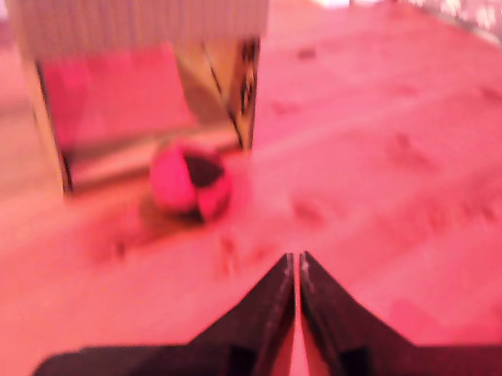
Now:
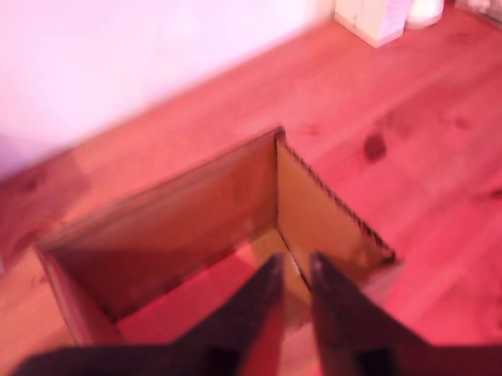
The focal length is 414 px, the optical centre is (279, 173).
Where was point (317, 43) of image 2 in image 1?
[276, 2]
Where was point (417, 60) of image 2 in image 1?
[357, 21]
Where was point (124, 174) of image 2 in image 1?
hidden
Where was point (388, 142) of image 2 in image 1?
[317, 56]
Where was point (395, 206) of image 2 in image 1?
[312, 87]
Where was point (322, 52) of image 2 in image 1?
[278, 6]
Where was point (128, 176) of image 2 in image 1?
hidden
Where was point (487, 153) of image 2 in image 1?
[399, 72]
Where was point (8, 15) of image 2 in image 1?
out of view
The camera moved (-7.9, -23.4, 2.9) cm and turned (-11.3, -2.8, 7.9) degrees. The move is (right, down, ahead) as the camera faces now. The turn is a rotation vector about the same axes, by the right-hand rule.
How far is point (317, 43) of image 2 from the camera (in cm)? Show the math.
Match in image 1: (276, 2)
Lens distortion: small
Corrected for the turn = (276, 2) rotated by (11.3, 2.8, -7.9) degrees = (265, -102)
Shift in y = -102 − 43 = -145 px
Pixels from centre = -102 − 173 = -275 px
Depth = (focal length × move down − pixels from centre × move ahead) ÷ shift = (414 × (-23.4) − (-275) × 2.9) ÷ (-145) = (-9687.6 − (-797.5)) ÷ (-145) = -8890.1 ÷ (-145) = 61.3 cm
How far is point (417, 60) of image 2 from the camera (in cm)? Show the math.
Match in image 1: (357, 21)
Lens distortion: small
Corrected for the turn = (357, 21) rotated by (11.3, 2.8, -7.9) degrees = (357, -95)
Shift in y = -95 − 60 = -155 px
Pixels from centre = -95 − 173 = -268 px
Depth = (focal length × move down − pixels from centre × move ahead) ÷ shift = (414 × (-23.4) − (-268) × 2.9) ÷ (-155) = (-9687.6 − (-777.2)) ÷ (-155) = -8910.4 ÷ (-155) = 57.5 cm
